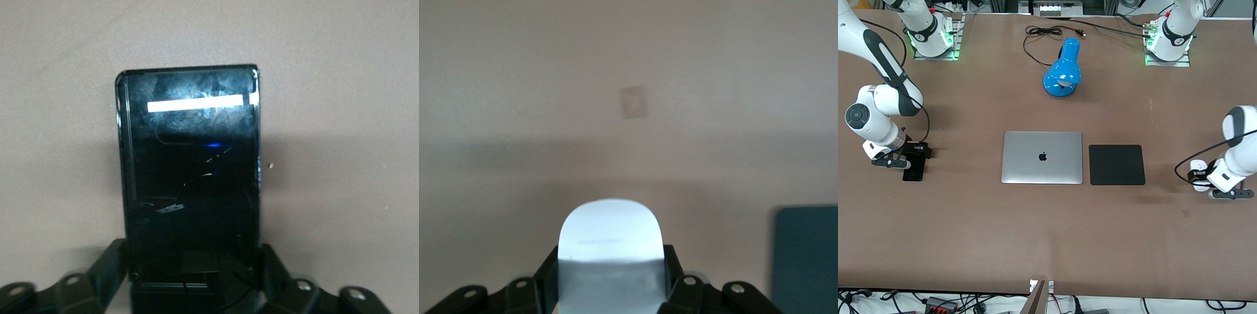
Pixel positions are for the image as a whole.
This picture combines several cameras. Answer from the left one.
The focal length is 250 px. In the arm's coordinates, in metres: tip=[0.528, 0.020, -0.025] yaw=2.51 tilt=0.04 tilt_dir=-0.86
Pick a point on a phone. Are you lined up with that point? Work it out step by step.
Phone: pixel (190, 170)
Where the gripper would land: (194, 250)
Gap right in the image ≈ 0.003 m
Gap up in the image ≈ 0.058 m
Image right, in the arm's axes = (cos(yaw), sin(yaw)) = (cos(2.51), sin(2.51)) = (-0.807, 0.590)
Image up, in the arm's axes = (-sin(yaw), cos(yaw)) = (-0.590, -0.807)
Move = gap right × image right + gap up × image up = 0.003 × (-0.807, 0.590) + 0.058 × (-0.590, -0.807) = (-0.037, -0.045) m
Goal = tip + move = (0.528, 0.020) + (-0.037, -0.045) = (0.491, -0.025) m
Distance to move = √((-0.037)² + (-0.045)²) = 0.058 m
Lined up (within 0.02 m)? 0.058 ≥ 0.02, so no
